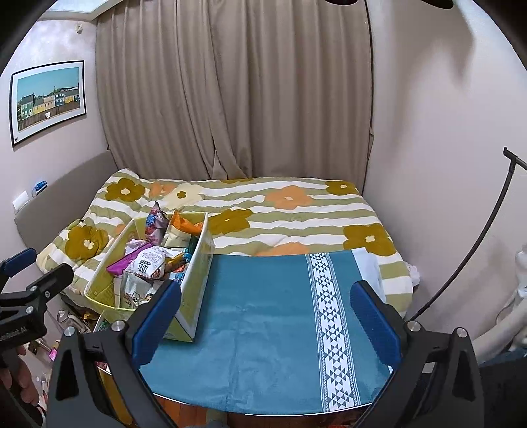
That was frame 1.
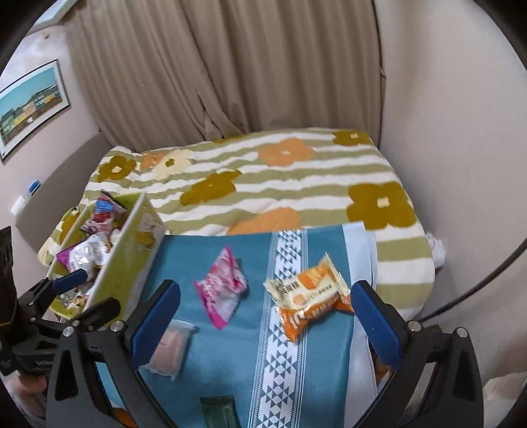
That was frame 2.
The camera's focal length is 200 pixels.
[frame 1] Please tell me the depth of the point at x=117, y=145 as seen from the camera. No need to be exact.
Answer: 4 ft.
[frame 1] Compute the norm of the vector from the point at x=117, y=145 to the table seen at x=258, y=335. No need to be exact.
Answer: 6 ft.
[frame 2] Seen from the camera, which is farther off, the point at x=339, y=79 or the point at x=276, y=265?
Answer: The point at x=339, y=79.
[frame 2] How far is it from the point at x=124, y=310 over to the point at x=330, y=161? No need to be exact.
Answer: 3 ft.
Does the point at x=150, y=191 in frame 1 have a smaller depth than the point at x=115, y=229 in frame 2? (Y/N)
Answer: N.
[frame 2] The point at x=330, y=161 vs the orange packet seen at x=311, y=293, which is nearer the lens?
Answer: The orange packet seen at x=311, y=293.
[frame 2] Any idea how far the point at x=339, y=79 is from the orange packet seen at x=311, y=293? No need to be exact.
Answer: 4 ft.
